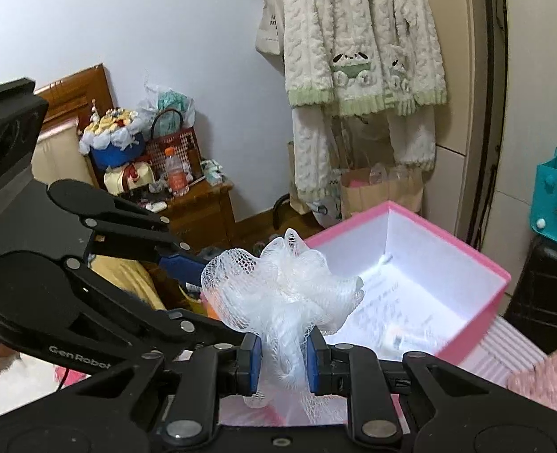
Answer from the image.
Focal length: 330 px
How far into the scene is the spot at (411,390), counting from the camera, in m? 0.074 m
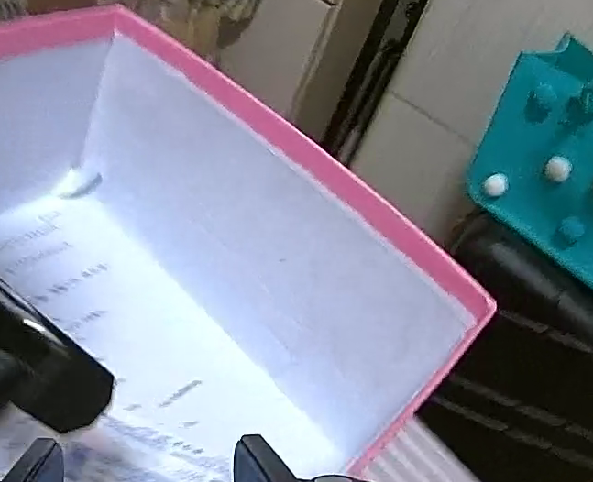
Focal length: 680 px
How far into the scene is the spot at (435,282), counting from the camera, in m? 0.241 m
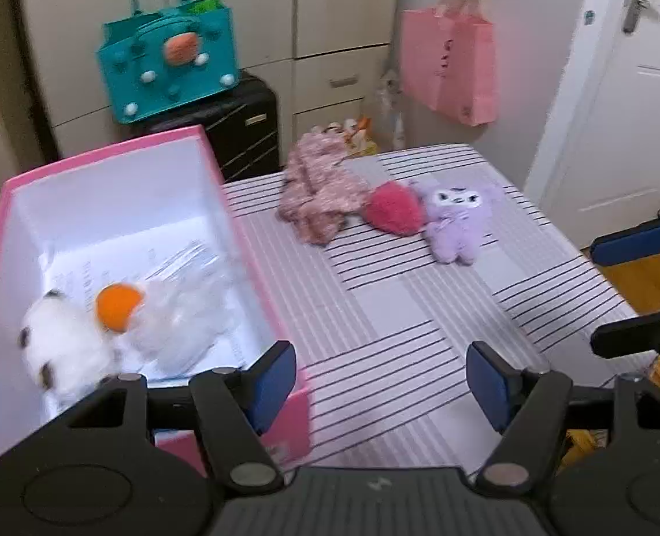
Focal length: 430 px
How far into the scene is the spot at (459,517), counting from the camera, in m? 0.049 m
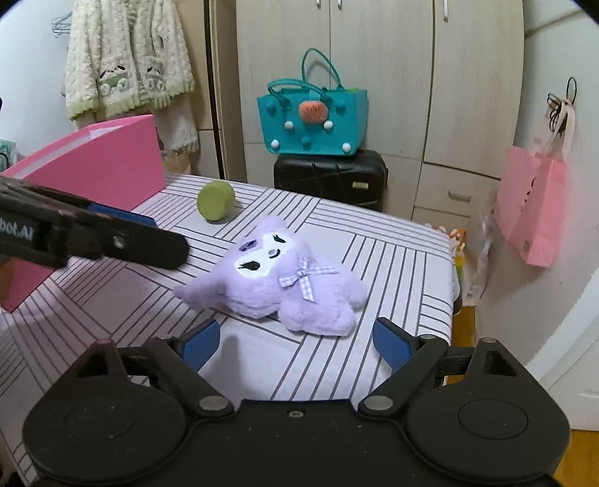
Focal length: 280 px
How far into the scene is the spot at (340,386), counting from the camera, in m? 0.149 m
